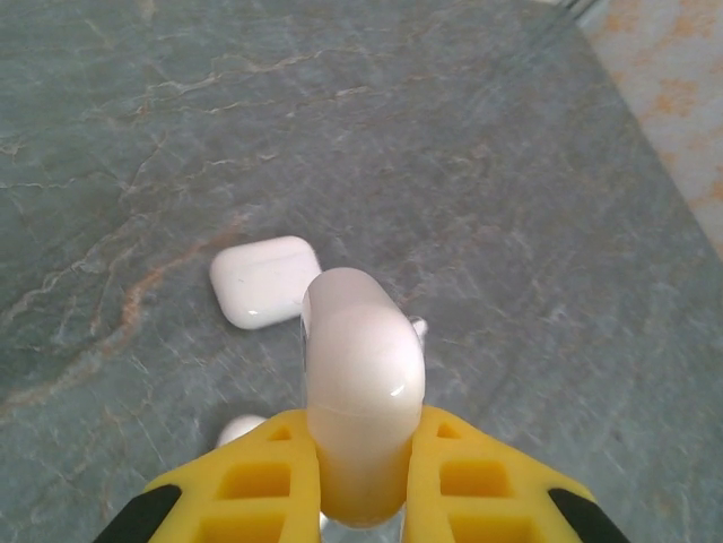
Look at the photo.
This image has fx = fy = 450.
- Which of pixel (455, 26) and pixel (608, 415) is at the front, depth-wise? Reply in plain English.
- Pixel (455, 26) and pixel (608, 415) differ in depth, and the closer of them is pixel (608, 415).
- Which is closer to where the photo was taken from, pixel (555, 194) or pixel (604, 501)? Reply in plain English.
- Of pixel (555, 194) and pixel (604, 501), the camera is closer to pixel (604, 501).
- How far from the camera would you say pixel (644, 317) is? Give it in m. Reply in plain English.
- Pixel (644, 317) is at a depth of 0.422 m.
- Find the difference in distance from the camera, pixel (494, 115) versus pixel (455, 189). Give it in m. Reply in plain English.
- Relative to pixel (455, 189), pixel (494, 115) is further back by 0.068 m.
